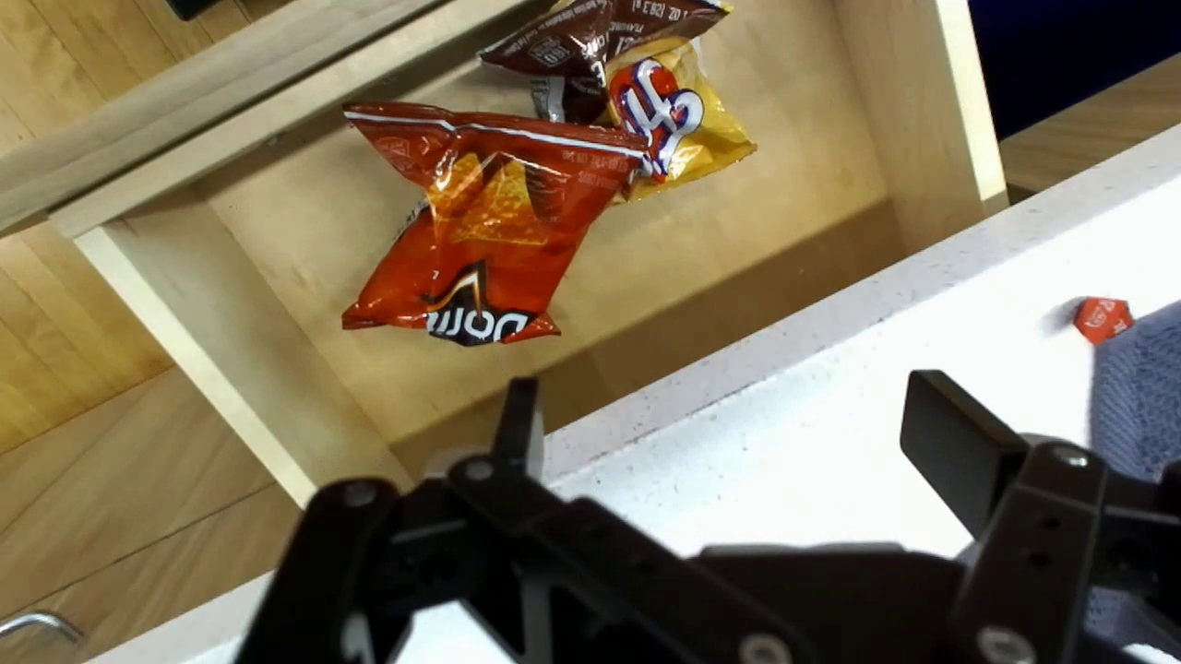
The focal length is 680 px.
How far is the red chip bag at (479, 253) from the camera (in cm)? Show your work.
Real size ≈ 11.0 cm
Opposite edges: (469, 344), (496, 115)
Size in pixels = √((496 − 469)² + (344 − 115)²) = 231 px
Depth = focal length × real size / size in pixels = 680 × 11.0 / 231 = 32.4 cm
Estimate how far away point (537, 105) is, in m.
0.350
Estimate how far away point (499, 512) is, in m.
0.104
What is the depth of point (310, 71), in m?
0.254
